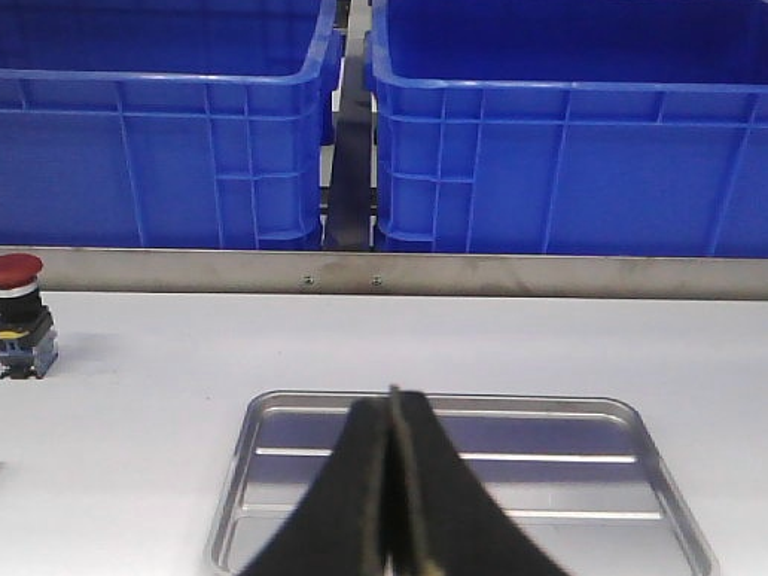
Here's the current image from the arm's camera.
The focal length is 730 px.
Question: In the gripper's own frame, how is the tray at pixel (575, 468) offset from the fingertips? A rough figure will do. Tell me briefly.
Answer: Shift 11 cm right, 18 cm down and 24 cm forward.

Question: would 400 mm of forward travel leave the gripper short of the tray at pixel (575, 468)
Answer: no

